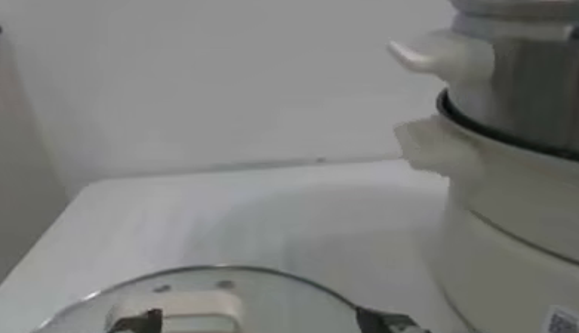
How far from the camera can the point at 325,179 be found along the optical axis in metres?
0.640

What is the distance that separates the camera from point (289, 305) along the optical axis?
0.387m

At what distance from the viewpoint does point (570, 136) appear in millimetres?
252

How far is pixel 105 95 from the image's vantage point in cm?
64.9

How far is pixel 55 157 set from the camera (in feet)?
2.207

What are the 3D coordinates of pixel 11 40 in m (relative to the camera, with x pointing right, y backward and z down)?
(-0.368, -0.618, -0.167)

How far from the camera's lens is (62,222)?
0.561 meters

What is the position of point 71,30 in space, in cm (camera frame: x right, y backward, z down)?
(-28.4, -61.9, -17.7)

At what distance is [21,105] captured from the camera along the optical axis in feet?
2.117

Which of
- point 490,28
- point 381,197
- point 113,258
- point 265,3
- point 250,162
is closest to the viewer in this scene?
point 490,28

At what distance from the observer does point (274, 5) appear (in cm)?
62.6

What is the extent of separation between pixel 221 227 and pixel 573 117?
35.9 cm

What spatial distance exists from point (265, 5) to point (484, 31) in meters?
0.384

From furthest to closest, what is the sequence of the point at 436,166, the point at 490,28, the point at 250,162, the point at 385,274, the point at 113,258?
the point at 250,162, the point at 113,258, the point at 385,274, the point at 436,166, the point at 490,28

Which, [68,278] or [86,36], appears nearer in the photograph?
[68,278]

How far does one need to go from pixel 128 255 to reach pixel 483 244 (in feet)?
1.088

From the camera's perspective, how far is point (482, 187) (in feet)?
1.013

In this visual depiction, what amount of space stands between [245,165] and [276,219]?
0.555ft

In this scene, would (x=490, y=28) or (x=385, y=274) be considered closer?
(x=490, y=28)

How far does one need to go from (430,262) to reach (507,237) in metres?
0.147

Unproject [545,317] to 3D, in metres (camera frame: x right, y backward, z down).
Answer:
(0.142, -0.285, 0.085)

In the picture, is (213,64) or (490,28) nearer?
(490,28)

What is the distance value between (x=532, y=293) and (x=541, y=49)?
0.133 m
